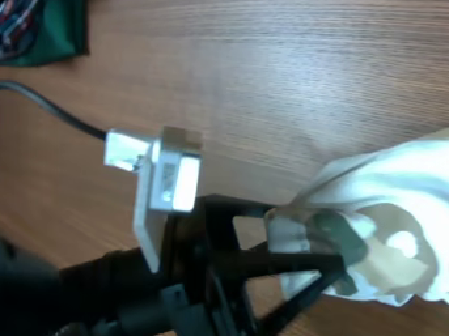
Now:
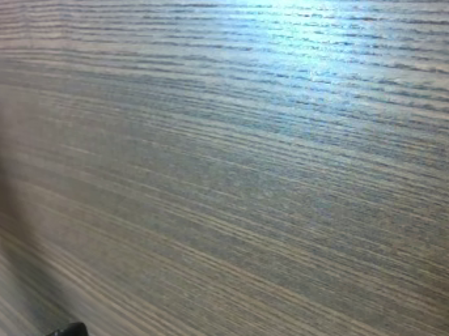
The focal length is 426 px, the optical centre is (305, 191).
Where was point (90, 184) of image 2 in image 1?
hidden
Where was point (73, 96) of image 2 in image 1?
[212, 168]
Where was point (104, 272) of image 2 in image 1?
hidden
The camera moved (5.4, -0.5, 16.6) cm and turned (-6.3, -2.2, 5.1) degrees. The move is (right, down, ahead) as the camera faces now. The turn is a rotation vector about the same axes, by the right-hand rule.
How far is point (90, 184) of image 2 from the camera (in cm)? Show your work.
In image 1: hidden, so can't triangulate
Depth by eye ≈ 24.8 cm
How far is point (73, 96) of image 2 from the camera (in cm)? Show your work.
In image 1: (212, 168)
Lens distortion: small
Corrected for the turn = (212, 168) rotated by (6.3, 2.2, -5.1) degrees = (224, 129)
Parallax in x = 224 - 73 = 151 px
Pixels from centre = 224 - 305 = -81 px
Depth = (focal length · move right - pixels from centre · move ahead) / parallax = (426 · 5.4 - (-81) · 16.6) / 151 = (2300.4 - (-1344.6)) / 151 = 3645 / 151 = 24.1 cm
